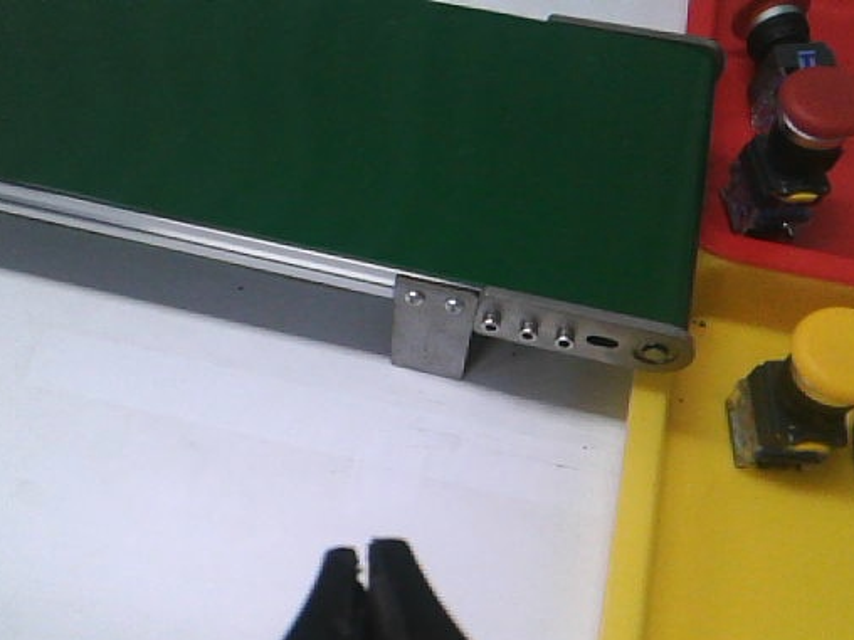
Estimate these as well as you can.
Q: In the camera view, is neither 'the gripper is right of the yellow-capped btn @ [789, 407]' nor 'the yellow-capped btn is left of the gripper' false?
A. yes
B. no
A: B
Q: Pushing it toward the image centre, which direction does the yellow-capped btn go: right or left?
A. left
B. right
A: A
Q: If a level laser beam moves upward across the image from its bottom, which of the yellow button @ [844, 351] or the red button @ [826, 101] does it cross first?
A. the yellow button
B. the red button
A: A
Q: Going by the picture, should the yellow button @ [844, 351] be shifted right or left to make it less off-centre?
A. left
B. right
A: A
